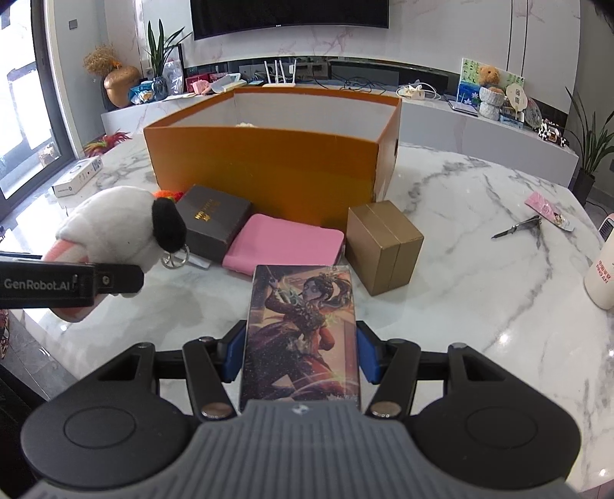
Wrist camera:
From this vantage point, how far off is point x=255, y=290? 5.5 in
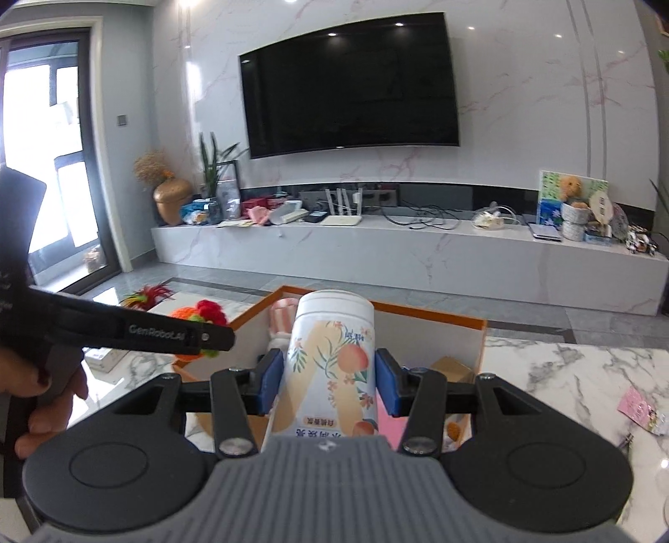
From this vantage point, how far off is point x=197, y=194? 84.3 in
